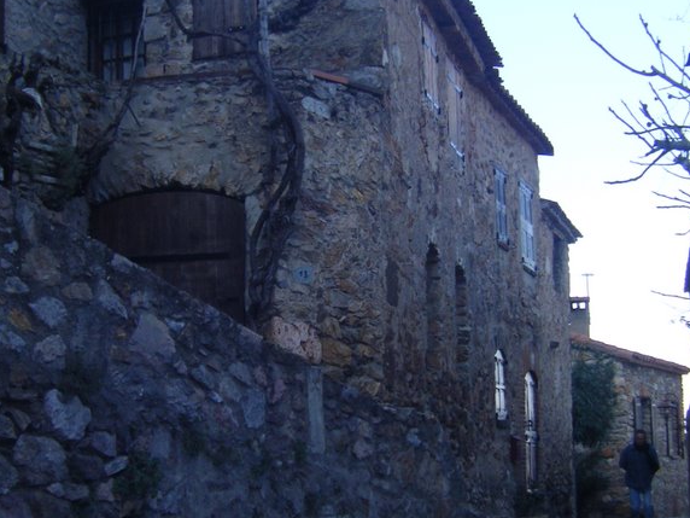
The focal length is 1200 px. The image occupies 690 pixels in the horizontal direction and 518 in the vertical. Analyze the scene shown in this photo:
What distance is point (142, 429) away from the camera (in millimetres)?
5327

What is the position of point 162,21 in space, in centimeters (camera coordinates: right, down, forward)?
(-170, -221, 1120)

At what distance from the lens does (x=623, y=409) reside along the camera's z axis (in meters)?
23.6

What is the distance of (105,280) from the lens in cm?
527

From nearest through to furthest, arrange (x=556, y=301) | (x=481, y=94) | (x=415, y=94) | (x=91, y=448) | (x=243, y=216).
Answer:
(x=91, y=448), (x=243, y=216), (x=415, y=94), (x=481, y=94), (x=556, y=301)

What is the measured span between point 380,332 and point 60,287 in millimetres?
5440

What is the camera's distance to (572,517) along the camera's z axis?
1917cm

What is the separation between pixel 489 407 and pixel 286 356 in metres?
8.54

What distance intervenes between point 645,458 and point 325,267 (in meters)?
7.53

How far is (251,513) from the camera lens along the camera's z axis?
5.96 metres

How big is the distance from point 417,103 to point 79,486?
7820 millimetres

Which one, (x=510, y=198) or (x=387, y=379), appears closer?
(x=387, y=379)

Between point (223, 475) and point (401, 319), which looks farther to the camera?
point (401, 319)

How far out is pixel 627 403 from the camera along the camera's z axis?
78.9ft

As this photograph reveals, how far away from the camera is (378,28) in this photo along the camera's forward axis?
10.8 meters

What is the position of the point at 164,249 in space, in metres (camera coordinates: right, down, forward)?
(-1.54, -0.08, 10.28)

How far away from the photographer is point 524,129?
58.9 ft

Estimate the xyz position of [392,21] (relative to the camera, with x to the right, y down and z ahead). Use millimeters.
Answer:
(444, -2213, 11194)

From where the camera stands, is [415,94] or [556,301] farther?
[556,301]

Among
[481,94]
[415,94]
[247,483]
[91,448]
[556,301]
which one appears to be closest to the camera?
[91,448]

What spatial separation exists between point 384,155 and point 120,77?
8.96ft

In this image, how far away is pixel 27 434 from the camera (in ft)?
15.5

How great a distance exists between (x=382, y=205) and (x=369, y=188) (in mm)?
279
